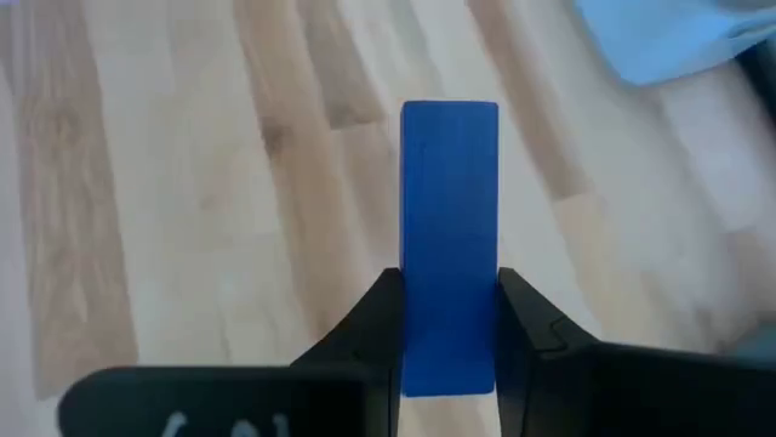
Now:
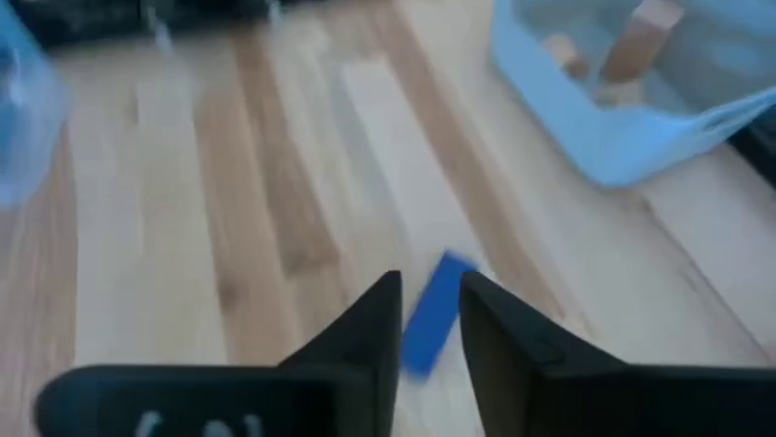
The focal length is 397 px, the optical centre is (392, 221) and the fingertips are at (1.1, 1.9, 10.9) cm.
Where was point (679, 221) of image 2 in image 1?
[688, 126]
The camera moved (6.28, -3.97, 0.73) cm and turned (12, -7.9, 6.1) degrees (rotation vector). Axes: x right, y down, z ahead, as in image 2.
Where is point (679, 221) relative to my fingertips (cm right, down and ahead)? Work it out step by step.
Same point in image 1: (688, 126)
Lens distortion: small
Corrected for the turn = (688, 126) rotated by (-12, 7.9, -6.1) degrees = (760, 169)
Shift in x = 760 - 679 = 81 px
Pixels from centre = 760 - 392 = 368 px
Depth = (focal length * move right - pixels from centre * move ahead) / shift = (397 * 6.28 - 368 * 0.73) / 81 = (2493.16 - 268.64) / 81 = 2224.52 / 81 = 27.5 cm
Right of the camera: about 20.2 cm
Down from the camera: about 0.0 cm
Offset = (right, down, depth) - fingertips = (20.2, 0.0, 27.5) - (1.1, 1.9, 10.9) = (19.1, -1.9, 16.6) cm
Would the fingertips close on that exact spot? no
